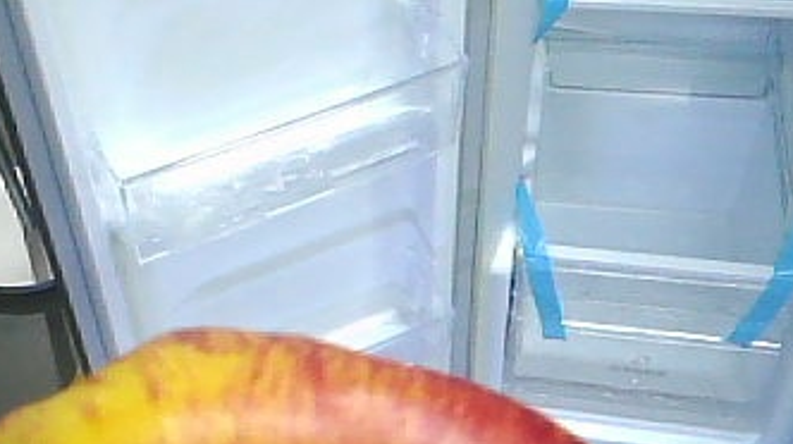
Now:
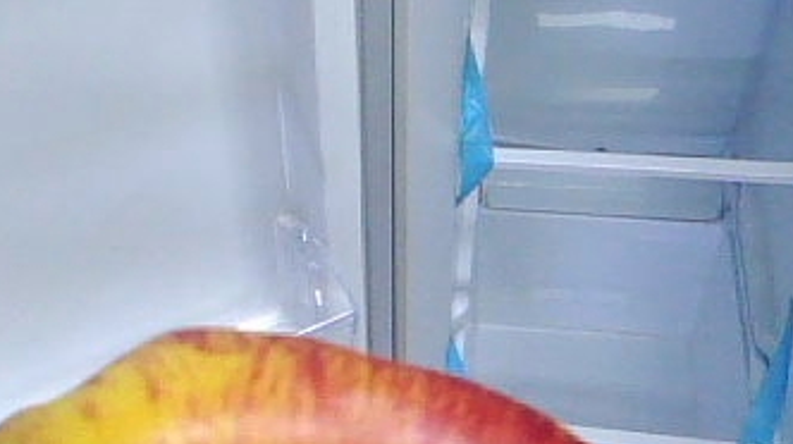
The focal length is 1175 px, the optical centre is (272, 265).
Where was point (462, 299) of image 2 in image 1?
[531, 150]
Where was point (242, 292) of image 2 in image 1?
[365, 65]
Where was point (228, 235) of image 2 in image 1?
[358, 9]
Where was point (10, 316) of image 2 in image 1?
[186, 59]
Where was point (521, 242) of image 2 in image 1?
[582, 115]
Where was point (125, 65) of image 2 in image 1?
out of view
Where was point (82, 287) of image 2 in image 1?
[242, 41]
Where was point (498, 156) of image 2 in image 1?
out of view
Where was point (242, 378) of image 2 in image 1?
moved
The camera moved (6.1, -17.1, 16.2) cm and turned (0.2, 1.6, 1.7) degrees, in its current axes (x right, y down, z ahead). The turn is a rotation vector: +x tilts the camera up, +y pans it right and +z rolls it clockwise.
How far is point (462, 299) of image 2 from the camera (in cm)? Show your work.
Match in image 1: (531, 150)
Lens distortion: small
Without the rotation = (531, 150) rotated by (-0.2, -1.6, -1.7) degrees = (493, 148)
Parallax in y = 148 - 299 = -151 px
Pixels from centre = 148 - 265 = -117 px
Depth = (focal length · move down - pixels from centre · move ahead) / parallax = (1175 · (-17.1) - (-117) · 16.2) / (-151) = (-20092.5 - (-1895.4)) / (-151) = -18197.1 / (-151) = 120.5 cm
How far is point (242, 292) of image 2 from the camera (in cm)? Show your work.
Match in image 1: (365, 65)
Lens distortion: small
Without the rotation = (365, 65) rotated by (-0.2, -1.6, -1.7) degrees = (326, 67)
Parallax in y = 67 - 292 = -225 px
Pixels from centre = 67 - 265 = -198 px
Depth = (focal length · move down - pixels from centre · move ahead) / parallax = (1175 · (-17.1) - (-198) · 16.2) / (-225) = (-20092.5 - (-3207.6)) / (-225) = -16884.9 / (-225) = 75.0 cm
